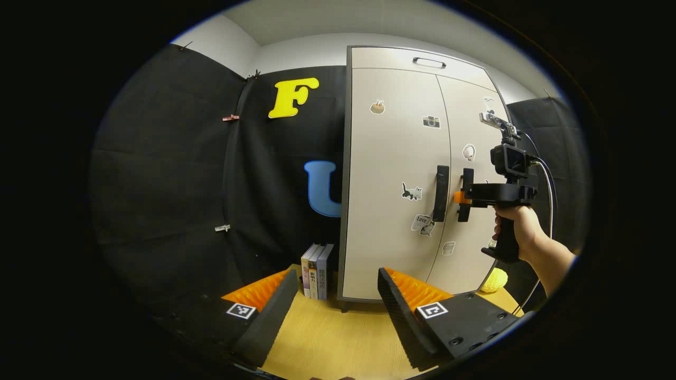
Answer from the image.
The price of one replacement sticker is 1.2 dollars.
Prompt: How much further from the lens than pixel 368,316 is pixel 200,199? Answer in a sentence.
Response: Taking pixel 368,316 as the reference, pixel 200,199 is farther away by 14.7 cm.

Prompt: Estimate the distance from the camera to the pale double-door shoe cabinet near 393,174. Answer in a sentence.
Response: The pale double-door shoe cabinet near 393,174 sits 37.8 cm from the camera.

Prompt: What's the z-distance of pixel 249,239 from the camera? Answer in a sentence.
Response: Pixel 249,239 appears at a camera distance of 87.5 cm.

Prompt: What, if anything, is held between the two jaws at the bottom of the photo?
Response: Nothing is held between the two jaws at the bottom of the photo.

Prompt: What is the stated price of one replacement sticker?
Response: The stated price of one replacement sticker is 1.2 dollars.

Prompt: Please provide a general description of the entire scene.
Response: A pale cabinet decorated with stickers stands in front of dark fabric, on which a yellow letter F and a blue letter U are displayed. A few upright books stand to the left of the cabinet. On the right, a person's hand holds a black gripper device near the cabinet's handles.

Prompt: Under 30 cm from the camera, pixel 227,278?
Response: no

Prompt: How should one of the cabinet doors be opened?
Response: Pull its black handle gently.

